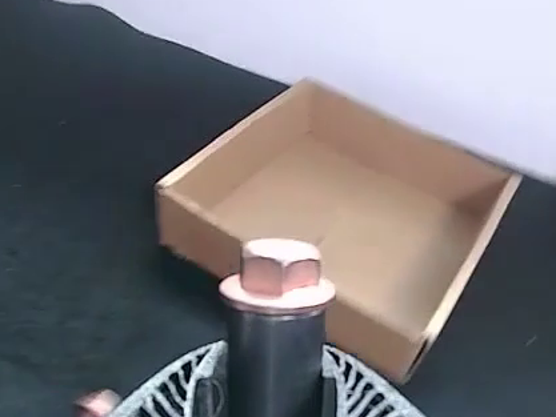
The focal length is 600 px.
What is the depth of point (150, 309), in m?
0.310
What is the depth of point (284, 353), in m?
0.114
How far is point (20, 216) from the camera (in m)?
0.342
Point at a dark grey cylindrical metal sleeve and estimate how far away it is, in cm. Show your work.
Pixel: (274, 395)
Edges: (227, 397), (322, 397)
Size in pixels = 322 - 227 = 95 px
True size ≈ 1.9 cm
Distance from the camera = focal length · true size / size in pixels = 600 · 1.9 / 95 = 12.0 cm
